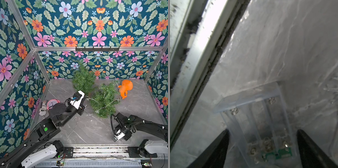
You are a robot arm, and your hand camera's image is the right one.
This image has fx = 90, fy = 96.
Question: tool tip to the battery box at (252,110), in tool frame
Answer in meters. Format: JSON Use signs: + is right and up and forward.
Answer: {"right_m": -0.008, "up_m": 0.027, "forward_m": 0.004}

